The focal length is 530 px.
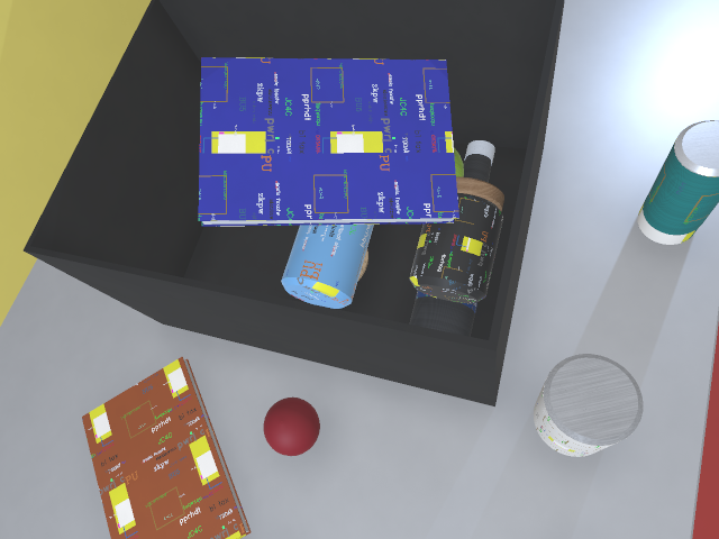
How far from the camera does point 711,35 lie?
0.62 meters

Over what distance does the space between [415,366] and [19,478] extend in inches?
19.91

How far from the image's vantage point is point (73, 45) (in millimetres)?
765

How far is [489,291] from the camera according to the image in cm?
56.2

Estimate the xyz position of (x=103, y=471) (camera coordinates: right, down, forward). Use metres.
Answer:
(-0.283, 0.224, 0.570)

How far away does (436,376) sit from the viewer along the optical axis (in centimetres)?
45.7

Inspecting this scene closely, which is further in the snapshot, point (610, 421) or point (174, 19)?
point (174, 19)

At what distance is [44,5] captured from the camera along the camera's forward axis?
0.71 m

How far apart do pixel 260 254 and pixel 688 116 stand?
1.649ft

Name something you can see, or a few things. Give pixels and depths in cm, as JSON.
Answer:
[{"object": "book", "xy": [325, 142], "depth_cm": 43.8}, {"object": "can", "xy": [693, 180], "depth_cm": 43.9}, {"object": "jar", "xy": [326, 263], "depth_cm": 52.9}, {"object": "ball", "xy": [291, 426], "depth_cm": 50.0}]

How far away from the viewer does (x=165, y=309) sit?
52.6 cm

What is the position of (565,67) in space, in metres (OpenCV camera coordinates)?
(0.248, -0.243, 0.651)

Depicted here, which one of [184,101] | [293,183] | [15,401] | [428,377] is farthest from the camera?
[15,401]

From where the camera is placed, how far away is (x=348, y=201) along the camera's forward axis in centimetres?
43.0

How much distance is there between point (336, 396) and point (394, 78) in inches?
12.65

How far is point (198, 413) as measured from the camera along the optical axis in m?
0.57

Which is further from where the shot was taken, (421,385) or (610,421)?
(421,385)

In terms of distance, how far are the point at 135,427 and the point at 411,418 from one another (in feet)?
1.02
